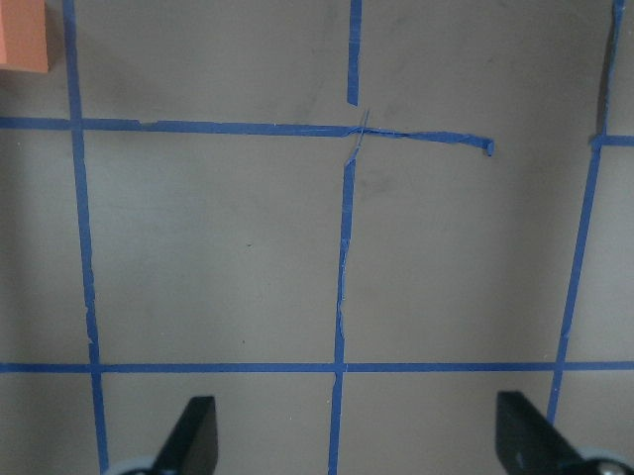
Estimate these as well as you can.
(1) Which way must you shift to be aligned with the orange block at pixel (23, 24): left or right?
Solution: left
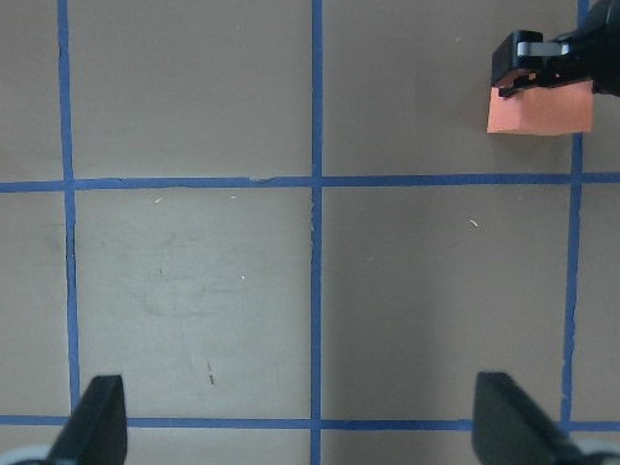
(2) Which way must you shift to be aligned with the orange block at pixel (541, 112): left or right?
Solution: right
